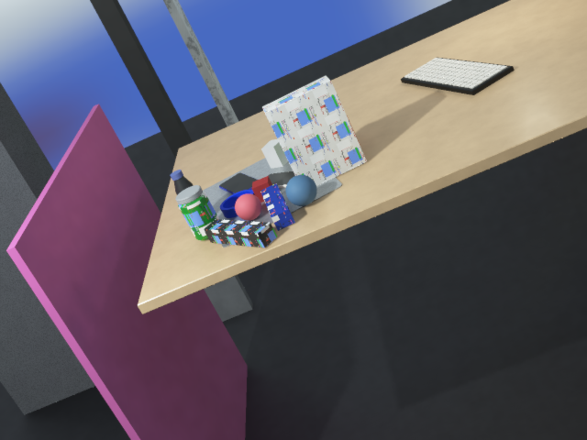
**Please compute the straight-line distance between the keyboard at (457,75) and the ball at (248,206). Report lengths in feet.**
2.2

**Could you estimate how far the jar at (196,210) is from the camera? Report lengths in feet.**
6.8

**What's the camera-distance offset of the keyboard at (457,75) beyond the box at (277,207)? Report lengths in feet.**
1.0

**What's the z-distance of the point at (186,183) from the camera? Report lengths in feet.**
7.1

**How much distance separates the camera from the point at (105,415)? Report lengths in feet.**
11.1

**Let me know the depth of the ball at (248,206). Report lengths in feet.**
6.7

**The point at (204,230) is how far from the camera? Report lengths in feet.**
6.8

